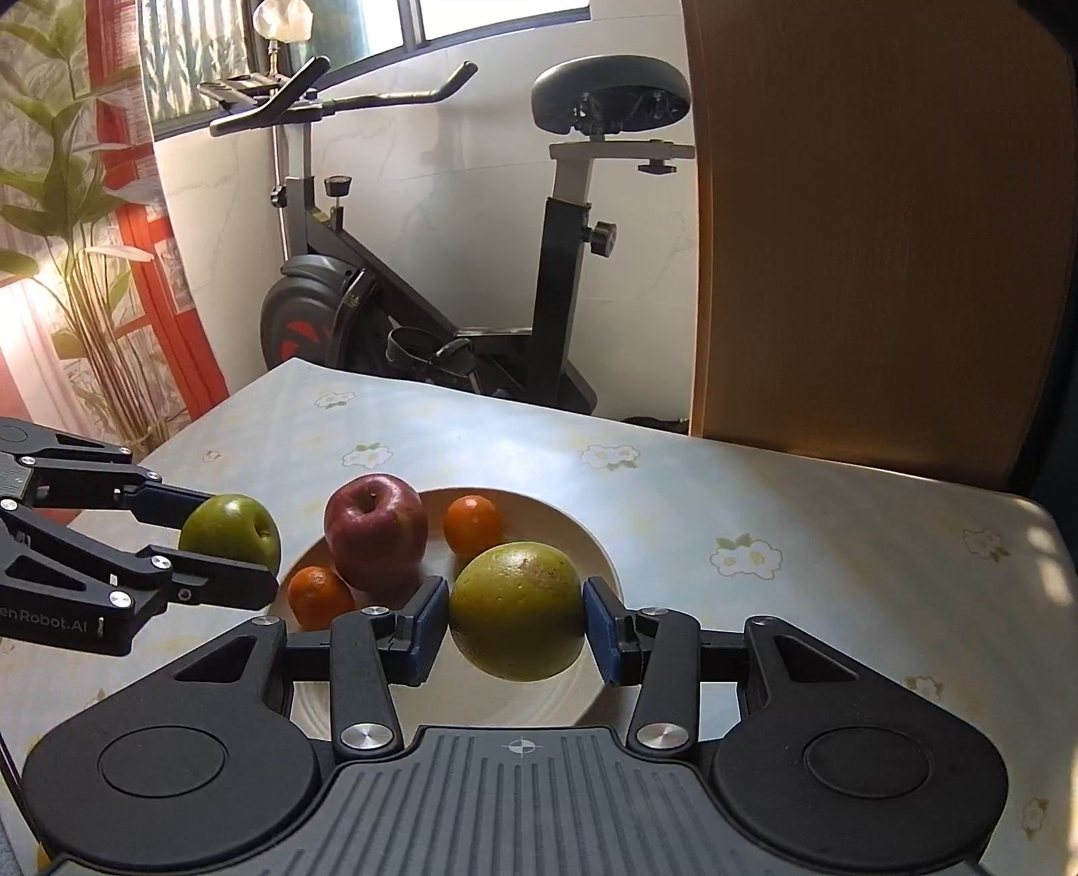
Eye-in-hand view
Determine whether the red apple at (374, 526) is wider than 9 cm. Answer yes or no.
no
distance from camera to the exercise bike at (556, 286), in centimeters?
73.6 cm
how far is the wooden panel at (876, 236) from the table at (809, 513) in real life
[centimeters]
20.1 cm
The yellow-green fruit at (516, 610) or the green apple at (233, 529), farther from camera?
the green apple
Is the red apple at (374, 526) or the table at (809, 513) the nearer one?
the red apple
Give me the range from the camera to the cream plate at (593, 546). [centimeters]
26.8 cm
